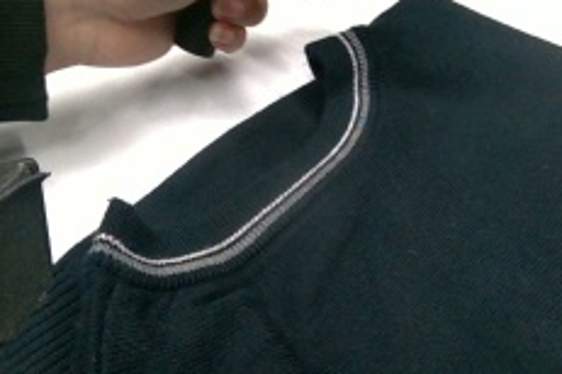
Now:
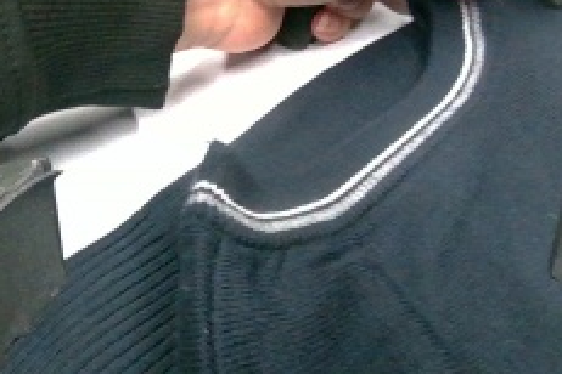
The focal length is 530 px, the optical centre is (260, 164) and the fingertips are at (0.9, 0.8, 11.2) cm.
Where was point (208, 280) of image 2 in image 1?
[99, 317]
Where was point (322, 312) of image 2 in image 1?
[200, 341]
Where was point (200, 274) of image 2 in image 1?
[93, 313]
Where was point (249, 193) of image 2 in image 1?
[145, 242]
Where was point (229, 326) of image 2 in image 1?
[116, 355]
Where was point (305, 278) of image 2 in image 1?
[188, 313]
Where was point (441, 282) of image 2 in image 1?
[313, 314]
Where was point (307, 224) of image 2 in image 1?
[198, 268]
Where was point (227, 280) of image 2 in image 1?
[117, 317]
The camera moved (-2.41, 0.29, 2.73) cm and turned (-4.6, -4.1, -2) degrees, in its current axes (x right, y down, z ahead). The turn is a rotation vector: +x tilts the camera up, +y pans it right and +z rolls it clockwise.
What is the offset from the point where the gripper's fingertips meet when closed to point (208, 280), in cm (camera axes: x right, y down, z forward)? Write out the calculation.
In image 1: (99, 317)
Lens distortion: small
Without the rotation = (99, 317) rotated by (4.6, 4.1, 2) degrees = (138, 265)
Disparity in x = 138 − 208 = -70 px
Pixels from centre = 138 − 260 = -122 px
Depth = (focal length × move right − pixels from centre × move ahead) / disparity = (530 × (-2.41) − (-122) × 2.73) / (-70) = (-1277.3 − (-333.06)) / (-70) = -944.24 / (-70) = 13.5 cm
Right of the camera = (x − centre x) × depth / focal length = (208 − 260) × 13.5 / 530 = -1.3 cm
Down from the camera = (y − centre y) × depth / focal length = (280 − 164) × 13.5 / 530 = 3.0 cm
From the fingertips = (right, down, depth) − fingertips = (-1.3, 3.0, 13.5) − (0.9, 0.8, 11.2) = (-2.2, 2.2, 2.3) cm
Between the fingers? no
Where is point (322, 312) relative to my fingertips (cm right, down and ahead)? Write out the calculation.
In image 1: (200, 341)
Lens distortion: small
Without the rotation = (200, 341) rotated by (4.6, 4.1, 2) degrees = (234, 292)
Disparity in x = 234 − 322 = -88 px
Pixels from centre = 234 − 260 = -26 px
Depth = (focal length × move right − pixels from centre × move ahead) / disparity = (530 × (-2.41) − (-26) × 2.73) / (-88) = (-1277.3 − (-70.98)) / (-88) = -1206.32 / (-88) = 13.7 cm
Right of the camera = (x − centre x) × depth / focal length = (322 − 260) × 13.7 / 530 = 1.6 cm
Down from the camera = (y − centre y) × depth / focal length = (312 − 164) × 13.7 / 530 = 3.8 cm
From the fingertips = (right, down, depth) − fingertips = (1.6, 3.8, 13.7) − (0.9, 0.8, 11.2) = (0.7, 3.0, 2.5) cm
Between the fingers? no
